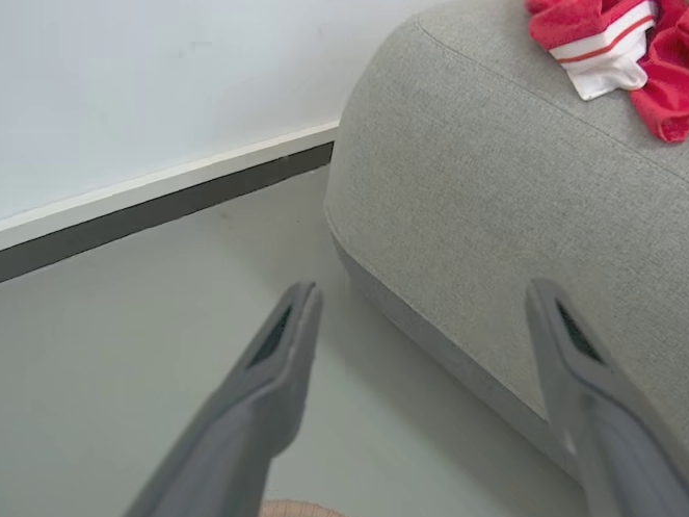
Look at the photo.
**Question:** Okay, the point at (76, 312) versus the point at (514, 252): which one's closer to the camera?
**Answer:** point at (514, 252)

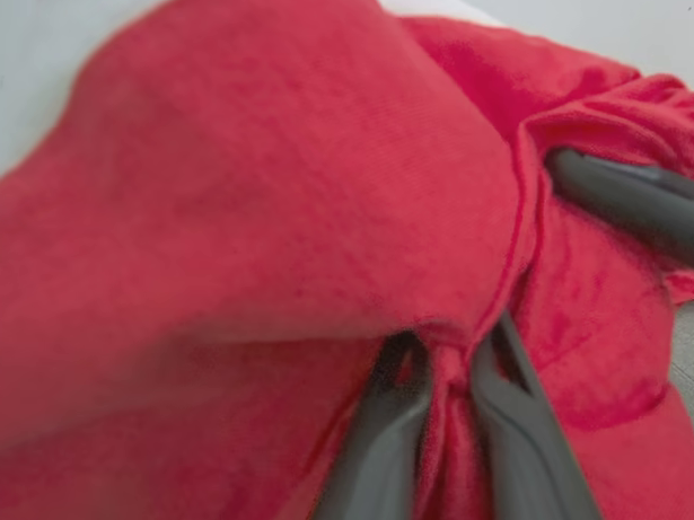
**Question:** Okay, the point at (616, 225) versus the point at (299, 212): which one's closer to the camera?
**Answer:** point at (299, 212)

